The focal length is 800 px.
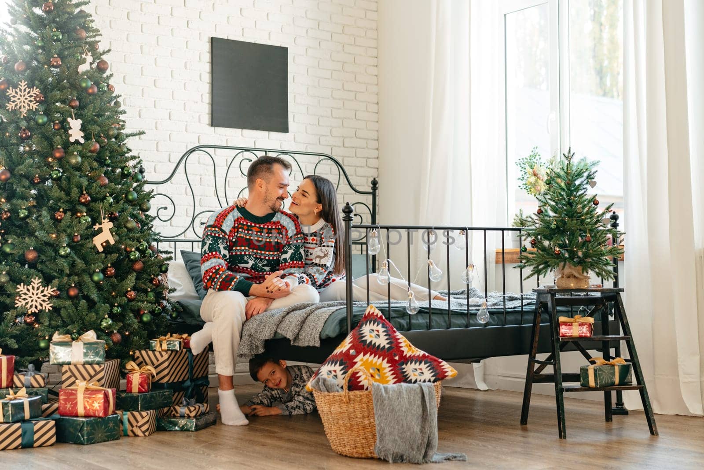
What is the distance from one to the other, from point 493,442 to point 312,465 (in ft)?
2.31

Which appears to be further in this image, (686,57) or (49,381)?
(49,381)

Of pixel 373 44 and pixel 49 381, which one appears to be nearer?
pixel 49 381

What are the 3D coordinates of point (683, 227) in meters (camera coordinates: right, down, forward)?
(1.38, -0.03, 3.33)

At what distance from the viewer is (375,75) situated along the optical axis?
5363 millimetres

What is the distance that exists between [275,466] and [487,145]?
8.46ft

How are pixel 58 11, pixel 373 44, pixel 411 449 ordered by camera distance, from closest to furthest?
1. pixel 411 449
2. pixel 58 11
3. pixel 373 44

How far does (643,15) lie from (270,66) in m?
2.22

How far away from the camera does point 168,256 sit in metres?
3.66

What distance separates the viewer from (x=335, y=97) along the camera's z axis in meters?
5.16

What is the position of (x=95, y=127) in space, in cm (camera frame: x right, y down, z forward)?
(-105, -44, 327)

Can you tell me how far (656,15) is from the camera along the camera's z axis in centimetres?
347

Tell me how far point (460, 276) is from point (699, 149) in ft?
4.92

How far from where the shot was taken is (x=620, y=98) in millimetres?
4008

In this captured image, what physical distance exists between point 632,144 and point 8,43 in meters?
2.71

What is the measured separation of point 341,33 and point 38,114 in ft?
8.09

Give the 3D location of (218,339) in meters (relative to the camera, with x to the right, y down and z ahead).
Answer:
(-0.52, 0.40, 3.09)

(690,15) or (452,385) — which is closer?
(690,15)

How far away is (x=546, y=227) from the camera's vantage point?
3.10 meters

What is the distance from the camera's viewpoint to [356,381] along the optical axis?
8.39ft

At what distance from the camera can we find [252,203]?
343 cm

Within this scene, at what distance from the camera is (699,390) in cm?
328

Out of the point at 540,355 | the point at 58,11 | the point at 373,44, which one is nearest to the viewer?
the point at 58,11
